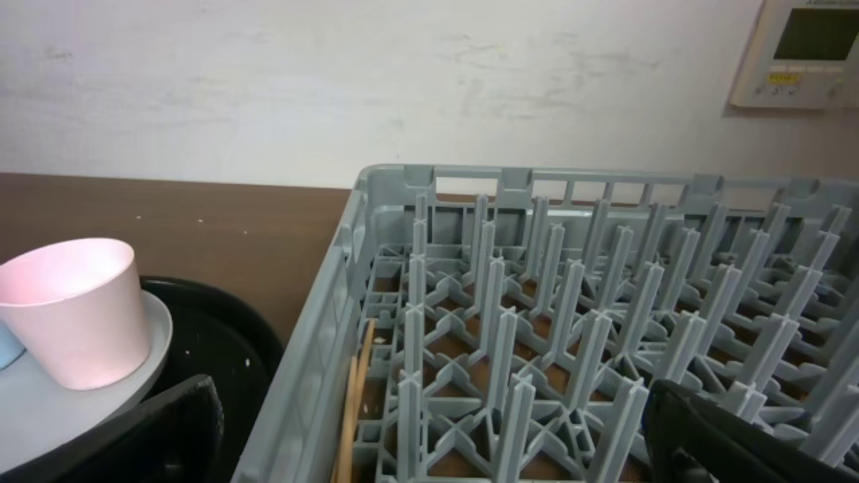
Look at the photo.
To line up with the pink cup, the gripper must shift left.
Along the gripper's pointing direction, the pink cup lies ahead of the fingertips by 14cm.
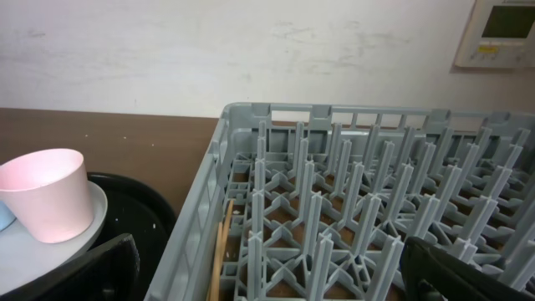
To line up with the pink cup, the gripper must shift left.
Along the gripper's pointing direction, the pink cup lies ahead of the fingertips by 14cm.
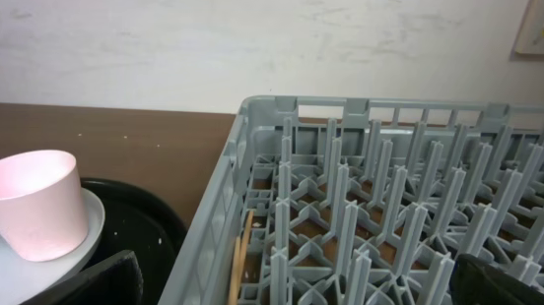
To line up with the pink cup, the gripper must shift left.
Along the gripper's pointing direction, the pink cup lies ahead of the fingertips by 14cm.
